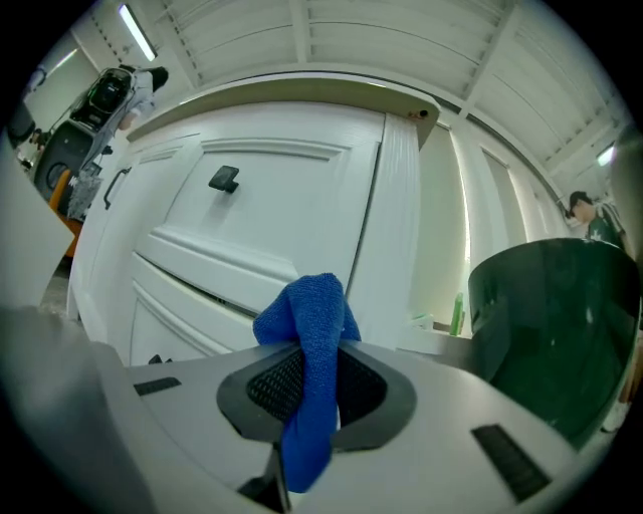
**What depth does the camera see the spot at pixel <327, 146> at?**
approx. 149 millimetres

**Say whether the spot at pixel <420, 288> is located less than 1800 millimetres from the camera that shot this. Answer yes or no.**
yes

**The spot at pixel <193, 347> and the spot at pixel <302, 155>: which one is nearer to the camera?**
the spot at pixel <193, 347>

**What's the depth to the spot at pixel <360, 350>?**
approx. 81 millimetres

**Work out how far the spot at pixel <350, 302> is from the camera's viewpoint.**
approx. 114 millimetres

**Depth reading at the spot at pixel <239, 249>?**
approx. 128 millimetres

